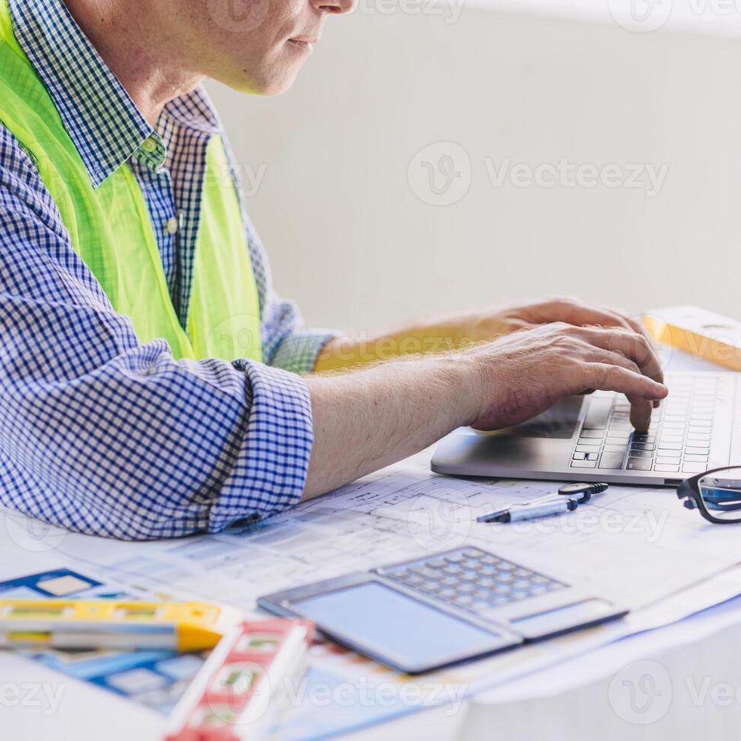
the calculator located at 441,610 tip-to-tip length	19.2 centimeters
the laptop located at 690,400 camera range	122.6 centimeters
the calculator located at 441,610 distance from the laptop located at 690,400	42.4 centimeters
